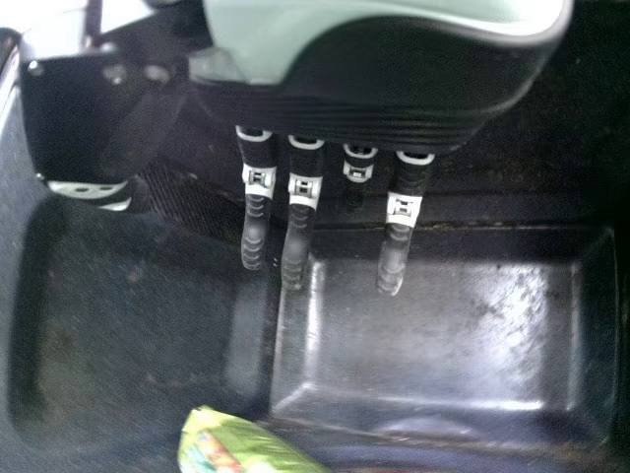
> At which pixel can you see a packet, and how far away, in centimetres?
[237, 443], 13.5cm
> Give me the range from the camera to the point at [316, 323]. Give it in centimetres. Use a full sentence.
Relative to the camera, the point at [316, 323] sits at a depth of 33.8cm.
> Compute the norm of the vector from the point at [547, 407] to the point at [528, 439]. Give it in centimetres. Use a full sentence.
The direct distance between the point at [547, 407] and the point at [528, 439] works out to 3.3cm.
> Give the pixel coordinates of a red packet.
The camera can't see the red packet from here.
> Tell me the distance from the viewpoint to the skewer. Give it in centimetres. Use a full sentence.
I don't see the skewer anywhere in the frame.
